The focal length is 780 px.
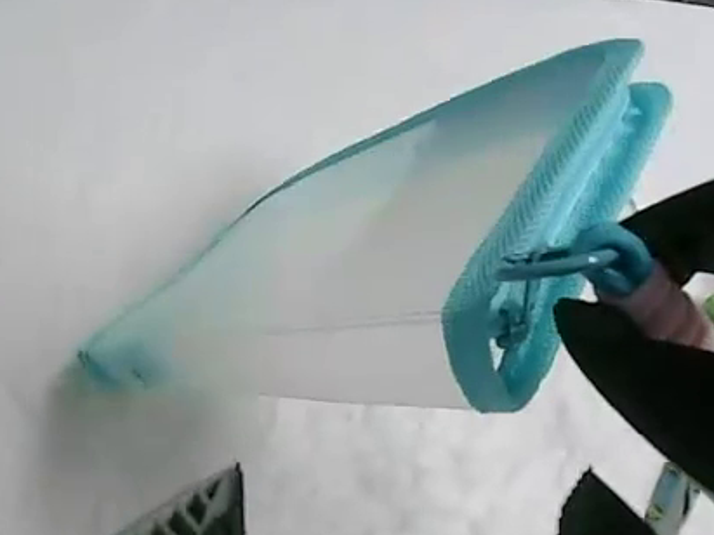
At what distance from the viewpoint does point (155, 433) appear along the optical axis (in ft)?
1.037

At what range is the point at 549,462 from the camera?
12.78 inches

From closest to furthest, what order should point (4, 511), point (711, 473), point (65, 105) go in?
point (711, 473) < point (4, 511) < point (65, 105)

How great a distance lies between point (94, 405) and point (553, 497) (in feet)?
0.630

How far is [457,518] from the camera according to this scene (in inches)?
12.21

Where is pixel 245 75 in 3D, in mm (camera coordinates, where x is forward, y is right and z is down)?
(413, -58, -99)

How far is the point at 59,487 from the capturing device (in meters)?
0.302

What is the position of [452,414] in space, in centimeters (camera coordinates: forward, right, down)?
(33.1, 4.0, 6.2)

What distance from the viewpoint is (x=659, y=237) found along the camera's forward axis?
0.176 meters

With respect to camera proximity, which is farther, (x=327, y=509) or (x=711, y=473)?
(x=327, y=509)

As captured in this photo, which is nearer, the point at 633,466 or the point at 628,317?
the point at 628,317

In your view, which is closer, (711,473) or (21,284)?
(711,473)

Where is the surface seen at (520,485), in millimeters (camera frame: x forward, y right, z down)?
(319, 66, 88)

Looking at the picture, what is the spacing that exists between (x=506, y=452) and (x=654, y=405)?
0.190 m

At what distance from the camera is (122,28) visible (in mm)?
422

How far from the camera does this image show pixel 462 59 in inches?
16.84

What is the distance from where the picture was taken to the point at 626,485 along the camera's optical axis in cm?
32.3

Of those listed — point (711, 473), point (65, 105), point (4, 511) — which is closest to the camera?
point (711, 473)

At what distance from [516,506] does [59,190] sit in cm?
25.1

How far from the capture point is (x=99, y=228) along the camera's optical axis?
36.1cm

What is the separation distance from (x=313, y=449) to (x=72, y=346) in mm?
115

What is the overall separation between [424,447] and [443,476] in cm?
1.4

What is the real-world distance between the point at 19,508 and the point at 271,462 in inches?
4.02
